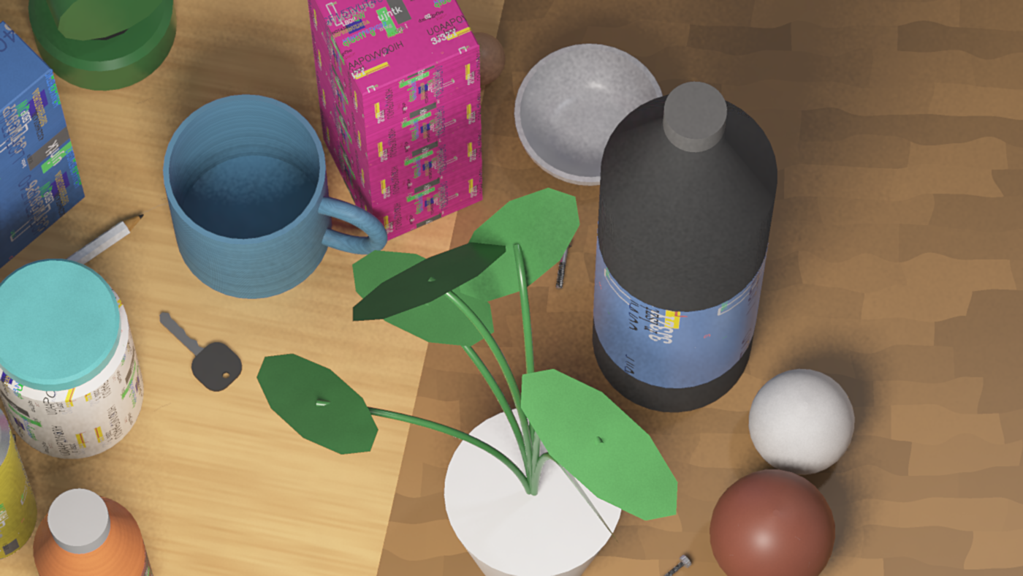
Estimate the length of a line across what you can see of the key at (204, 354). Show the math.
True span ≈ 5.6 cm
Endpoints: (162, 312), (232, 382)
Apparent span = √((232 − 162)² + (382 − 312)²) = 99 px
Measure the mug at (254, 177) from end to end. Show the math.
True span ≈ 11.3 cm
Endpoints: (220, 98), (300, 282)
Apparent span = √((300 − 220)² + (282 − 98)²) = 201 px
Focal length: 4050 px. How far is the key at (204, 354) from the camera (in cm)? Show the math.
Distance = focal length × true span / apparent span = 4050 × 5.6 / 99 = 229.1 cm
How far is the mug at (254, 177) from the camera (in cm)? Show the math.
Distance = focal length × true span / apparent span = 4050 × 11.3 / 201 = 227.7 cm
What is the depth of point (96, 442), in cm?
217.9
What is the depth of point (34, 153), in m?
2.158
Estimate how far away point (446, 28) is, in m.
2.064
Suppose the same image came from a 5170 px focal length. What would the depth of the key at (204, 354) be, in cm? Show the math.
Distance = focal length × true span / apparent span = 5170 × 5.6 / 99 = 292.4 cm
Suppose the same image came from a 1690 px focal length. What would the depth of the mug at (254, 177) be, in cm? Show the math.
Distance = focal length × true span / apparent span = 1690 × 11.3 / 201 = 95.0 cm
